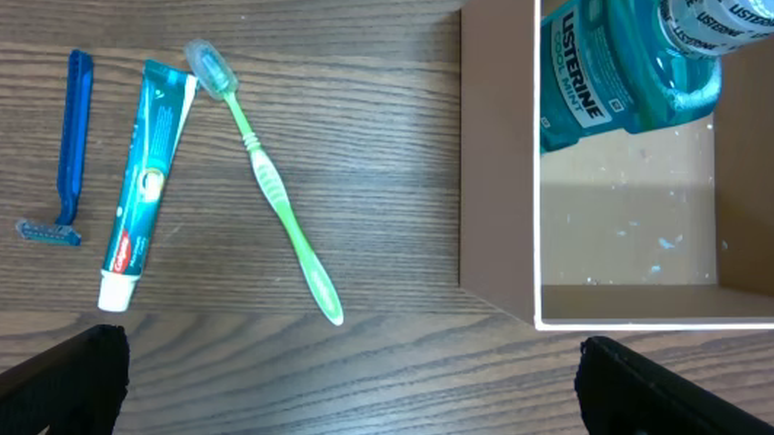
<question>Suppose the green toothbrush near (214, 74) was accidentally set down in the bottle near (637, 38)'s spot. To return it, should it go right or left in this view? Format: JSON</question>
<answer>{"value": "left"}</answer>
<question>If we cropped this photo down to only its right half, would the bottle near (637, 38) still be in it? Format: JSON</question>
<answer>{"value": "yes"}</answer>
<question>Moving the bottle near (637, 38) and the green toothbrush near (214, 74) only sideways so that one eclipses the other as seen from the camera, which gets eclipsed, the green toothbrush near (214, 74) or the bottle near (637, 38)? Format: JSON</question>
<answer>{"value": "the green toothbrush"}</answer>
<question>With only the camera's flash as light, would the green toothbrush near (214, 74) receive more flash light than the bottle near (637, 38)? Format: JSON</question>
<answer>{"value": "no"}</answer>
